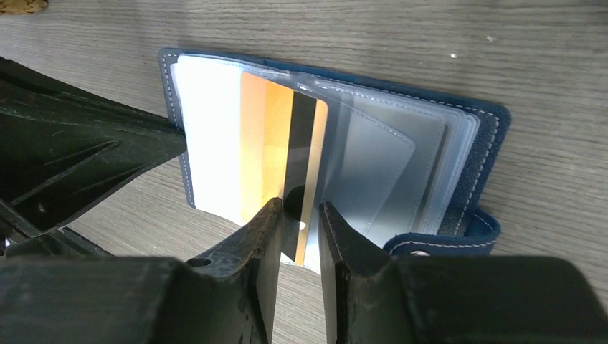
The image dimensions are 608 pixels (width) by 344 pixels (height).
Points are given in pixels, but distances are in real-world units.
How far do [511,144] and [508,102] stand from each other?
0.015 meters

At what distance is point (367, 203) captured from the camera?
0.469 ft

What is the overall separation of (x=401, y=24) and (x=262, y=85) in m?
0.064

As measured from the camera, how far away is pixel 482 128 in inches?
4.35

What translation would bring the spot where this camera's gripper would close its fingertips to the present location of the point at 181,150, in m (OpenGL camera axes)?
(-0.068, 0.030, -0.029)

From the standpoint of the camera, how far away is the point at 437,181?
0.406 feet

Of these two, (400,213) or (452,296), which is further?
(400,213)

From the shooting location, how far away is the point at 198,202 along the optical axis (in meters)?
0.201

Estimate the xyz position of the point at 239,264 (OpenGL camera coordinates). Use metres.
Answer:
(-0.016, -0.022, -0.074)

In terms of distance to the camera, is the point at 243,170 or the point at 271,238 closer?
the point at 271,238

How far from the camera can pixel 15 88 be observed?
11.6cm

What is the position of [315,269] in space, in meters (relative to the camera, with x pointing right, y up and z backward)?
(0.006, -0.053, -0.173)

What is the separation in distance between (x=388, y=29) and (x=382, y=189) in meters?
0.065

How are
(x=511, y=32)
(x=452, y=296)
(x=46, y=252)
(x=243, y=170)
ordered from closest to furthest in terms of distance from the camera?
(x=452, y=296) → (x=511, y=32) → (x=243, y=170) → (x=46, y=252)

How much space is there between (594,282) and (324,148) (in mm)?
115

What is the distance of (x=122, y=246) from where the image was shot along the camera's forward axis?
30.9cm

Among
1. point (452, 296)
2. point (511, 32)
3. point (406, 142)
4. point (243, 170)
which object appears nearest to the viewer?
point (452, 296)

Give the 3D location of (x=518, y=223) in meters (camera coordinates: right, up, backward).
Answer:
(0.083, -0.019, -0.120)

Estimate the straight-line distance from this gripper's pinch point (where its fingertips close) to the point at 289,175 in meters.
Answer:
0.018

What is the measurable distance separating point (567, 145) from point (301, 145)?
0.327ft

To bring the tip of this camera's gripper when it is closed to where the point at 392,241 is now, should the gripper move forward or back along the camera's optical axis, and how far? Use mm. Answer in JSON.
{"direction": "back", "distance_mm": 38}

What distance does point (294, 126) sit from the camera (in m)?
0.144

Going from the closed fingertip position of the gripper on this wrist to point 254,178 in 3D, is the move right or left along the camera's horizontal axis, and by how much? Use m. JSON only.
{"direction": "left", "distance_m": 0.025}

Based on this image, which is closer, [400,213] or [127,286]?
[127,286]

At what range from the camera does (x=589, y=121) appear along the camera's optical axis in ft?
0.321

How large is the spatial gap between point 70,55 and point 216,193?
0.534 feet

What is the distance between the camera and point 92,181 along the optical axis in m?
0.156
